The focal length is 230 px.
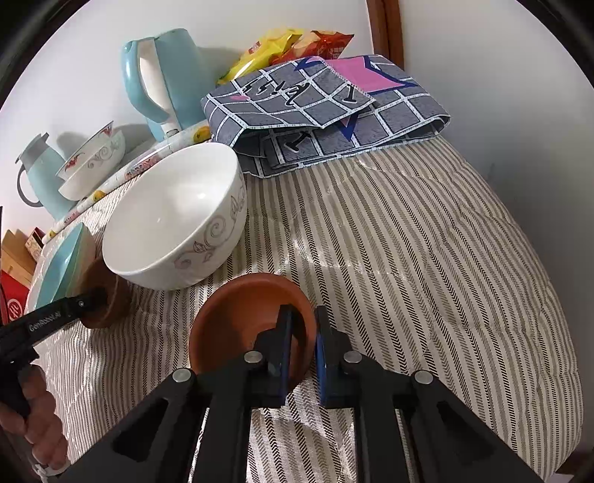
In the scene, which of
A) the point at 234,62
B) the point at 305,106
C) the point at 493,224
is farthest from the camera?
the point at 234,62

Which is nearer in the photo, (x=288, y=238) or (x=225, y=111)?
(x=288, y=238)

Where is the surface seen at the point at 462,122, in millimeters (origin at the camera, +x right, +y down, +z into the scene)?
(280, -210, 280)

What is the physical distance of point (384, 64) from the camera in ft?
0.750

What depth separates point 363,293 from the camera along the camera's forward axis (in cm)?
13.5

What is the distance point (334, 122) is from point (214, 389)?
233 mm

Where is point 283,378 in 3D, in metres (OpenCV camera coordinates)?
(-0.005, 0.046, 0.068)

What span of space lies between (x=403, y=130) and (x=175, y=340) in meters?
0.277

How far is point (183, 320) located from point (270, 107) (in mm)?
226

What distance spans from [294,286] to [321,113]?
0.195 m

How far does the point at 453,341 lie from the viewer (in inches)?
4.09

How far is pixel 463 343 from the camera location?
0.333 ft

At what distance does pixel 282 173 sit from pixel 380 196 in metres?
0.094

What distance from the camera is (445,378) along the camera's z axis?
0.304 feet

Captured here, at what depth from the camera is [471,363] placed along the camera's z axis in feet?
0.303

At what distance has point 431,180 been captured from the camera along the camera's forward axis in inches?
7.10

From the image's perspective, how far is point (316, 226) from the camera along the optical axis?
0.564 ft

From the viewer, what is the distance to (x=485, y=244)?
0.437 ft

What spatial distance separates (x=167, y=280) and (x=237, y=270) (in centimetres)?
5.5

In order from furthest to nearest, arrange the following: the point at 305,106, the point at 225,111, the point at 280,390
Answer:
the point at 305,106, the point at 225,111, the point at 280,390

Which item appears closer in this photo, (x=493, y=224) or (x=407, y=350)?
(x=407, y=350)

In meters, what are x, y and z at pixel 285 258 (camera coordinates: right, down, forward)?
(-0.008, 0.012, 0.161)

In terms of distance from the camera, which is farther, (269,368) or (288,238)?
(288,238)
